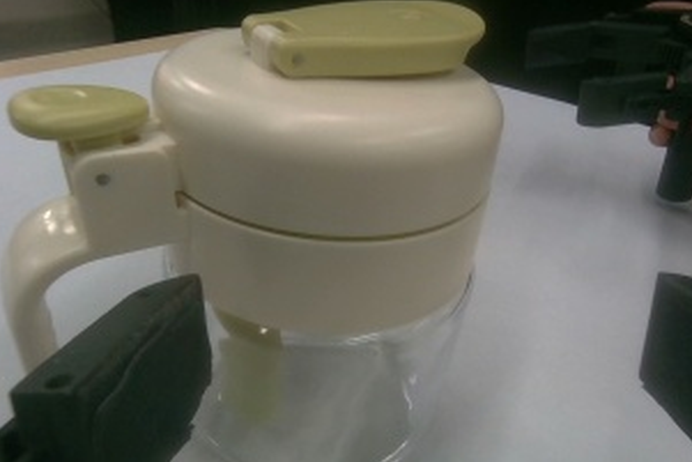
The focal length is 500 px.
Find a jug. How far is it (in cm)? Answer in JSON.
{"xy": [300, 175], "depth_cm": 8.6}
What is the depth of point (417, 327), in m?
0.116
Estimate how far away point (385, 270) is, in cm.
9.9
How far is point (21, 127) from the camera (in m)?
0.079
